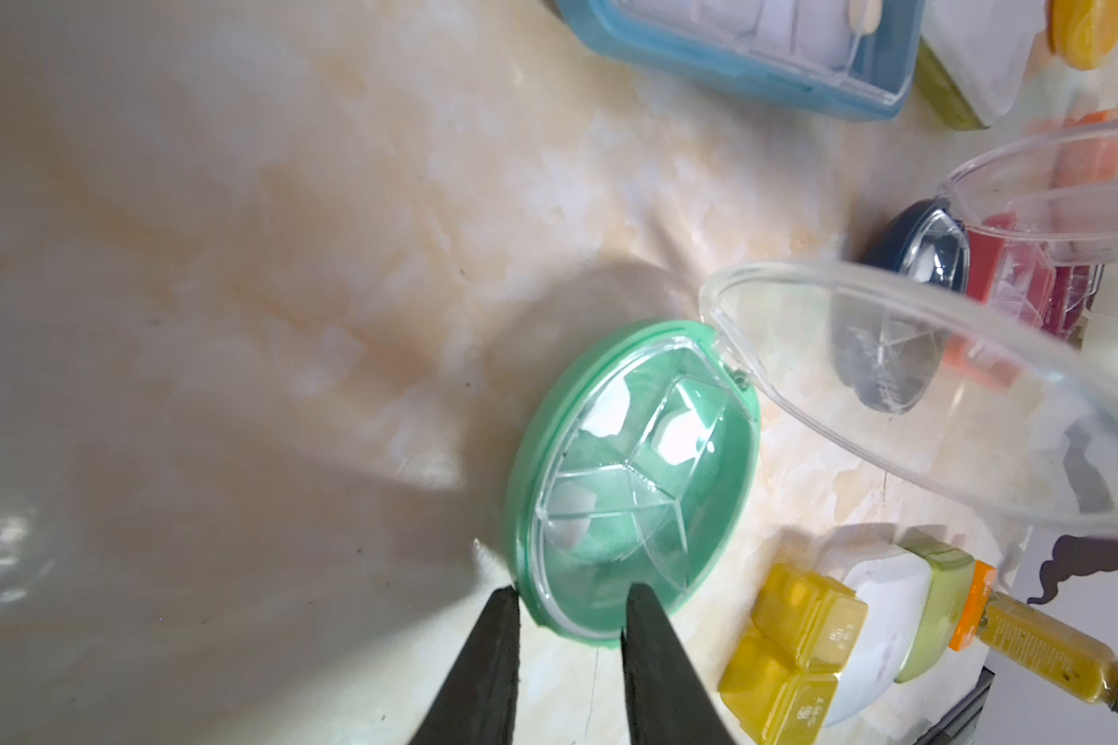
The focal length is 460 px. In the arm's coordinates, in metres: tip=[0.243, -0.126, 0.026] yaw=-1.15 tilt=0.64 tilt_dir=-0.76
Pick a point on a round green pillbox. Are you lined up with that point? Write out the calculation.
Round green pillbox: at (630, 475)
Spot straight below the gripper: (565, 621)
Error right in the picture ≈ 0.023 m
Error up in the picture ≈ 0.022 m
Picture right, in the arm's axes = (cos(yaw), sin(yaw)) = (cos(-1.15), sin(-1.15)) = (0.408, -0.913)
Picture up, in the arm's axes = (-sin(yaw), cos(yaw)) = (0.913, 0.408)
Move = error right * picture right + error up * picture up = 0.023 * (0.408, -0.913) + 0.022 * (0.913, 0.408) = (0.029, -0.012) m
Goal = tip + move = (0.243, -0.126) + (0.029, -0.012) = (0.272, -0.138) m
Length of the move = sqrt(0.029^2 + (-0.012)^2) = 0.031 m
Lined up (within 0.02 m)? 0.031 >= 0.02, so no
